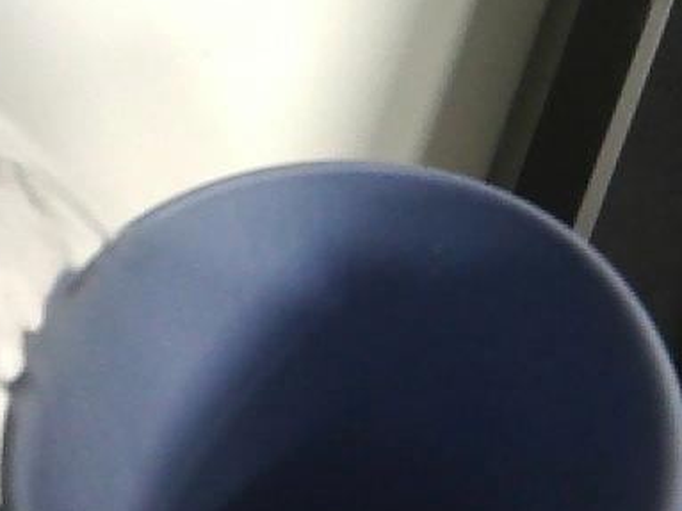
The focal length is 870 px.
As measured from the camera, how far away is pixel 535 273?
121 millimetres

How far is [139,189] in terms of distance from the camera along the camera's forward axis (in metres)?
0.34

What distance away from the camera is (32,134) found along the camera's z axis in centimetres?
33.5

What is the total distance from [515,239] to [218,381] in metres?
0.05

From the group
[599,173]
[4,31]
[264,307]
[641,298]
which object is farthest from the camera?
[4,31]

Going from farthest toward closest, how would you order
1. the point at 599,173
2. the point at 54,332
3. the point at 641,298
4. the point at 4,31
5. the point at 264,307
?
the point at 4,31, the point at 641,298, the point at 599,173, the point at 264,307, the point at 54,332

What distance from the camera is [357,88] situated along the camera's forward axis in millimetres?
340

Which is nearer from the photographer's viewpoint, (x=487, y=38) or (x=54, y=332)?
(x=54, y=332)

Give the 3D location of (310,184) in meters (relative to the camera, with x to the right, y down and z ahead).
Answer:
(-0.004, -0.010, 0.122)

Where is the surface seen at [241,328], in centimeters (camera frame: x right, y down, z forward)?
(-1.5, 1.1, 13.0)

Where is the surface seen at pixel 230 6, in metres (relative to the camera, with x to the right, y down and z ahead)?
(-0.042, -0.095, 0.337)

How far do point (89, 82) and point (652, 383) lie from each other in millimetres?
279

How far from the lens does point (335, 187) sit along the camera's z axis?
122 mm

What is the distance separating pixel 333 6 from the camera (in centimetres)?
33.9

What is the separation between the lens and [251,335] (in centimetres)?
13.1

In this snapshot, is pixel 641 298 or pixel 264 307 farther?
pixel 641 298

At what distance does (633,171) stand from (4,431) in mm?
252

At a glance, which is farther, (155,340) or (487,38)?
(487,38)

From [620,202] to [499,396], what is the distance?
186 millimetres

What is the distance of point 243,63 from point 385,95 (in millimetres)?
56

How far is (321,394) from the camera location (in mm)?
142

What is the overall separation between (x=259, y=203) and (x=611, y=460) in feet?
0.19

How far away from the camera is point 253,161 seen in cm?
33.9
